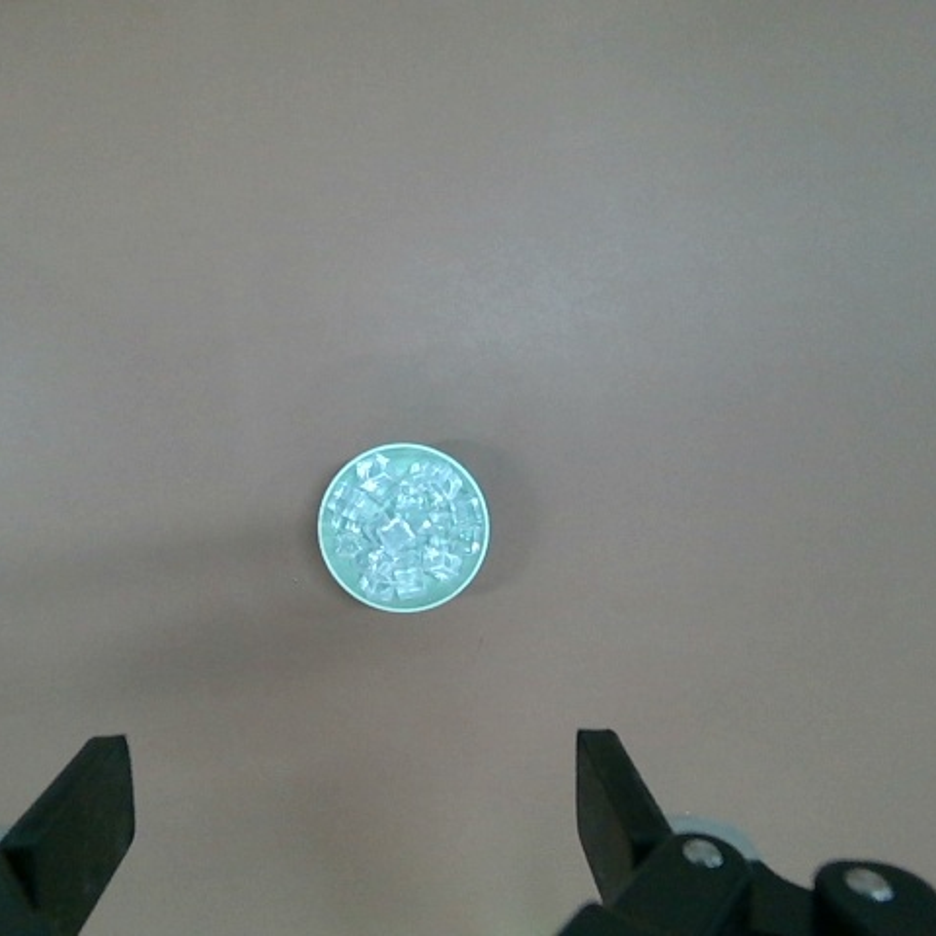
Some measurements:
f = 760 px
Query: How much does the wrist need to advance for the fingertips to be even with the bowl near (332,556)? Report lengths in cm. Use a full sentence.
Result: The remaining forward travel before the fingers are even with the bowl near (332,556) is 43.5 cm.
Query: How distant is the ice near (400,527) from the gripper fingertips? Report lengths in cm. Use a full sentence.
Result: Measured at the fingertips, my distance to the ice near (400,527) is 44.6 cm.
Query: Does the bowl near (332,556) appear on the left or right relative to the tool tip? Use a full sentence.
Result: Horizontally, the bowl near (332,556) is offset from the gripper to the left.
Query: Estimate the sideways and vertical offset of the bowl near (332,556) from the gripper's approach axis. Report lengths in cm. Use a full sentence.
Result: The in-plane displacement from the gripper axis to the bowl near (332,556) amounts to 4.2 cm left and 5.9 cm down.
